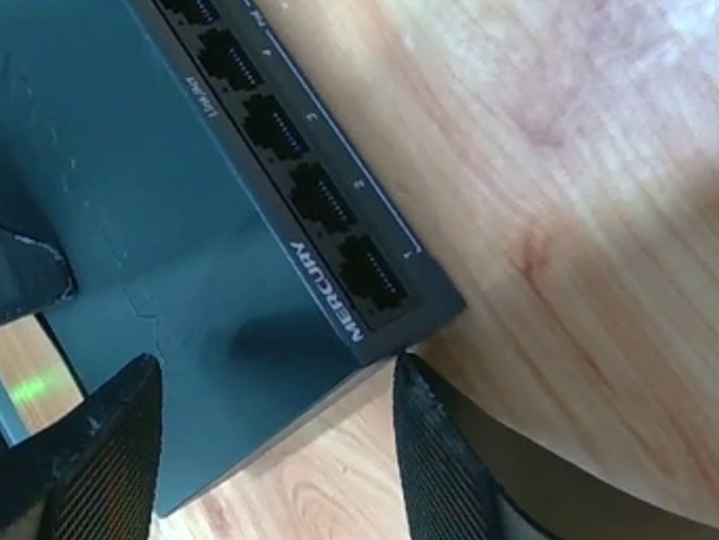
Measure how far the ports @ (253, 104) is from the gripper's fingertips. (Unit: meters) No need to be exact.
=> 0.05 metres
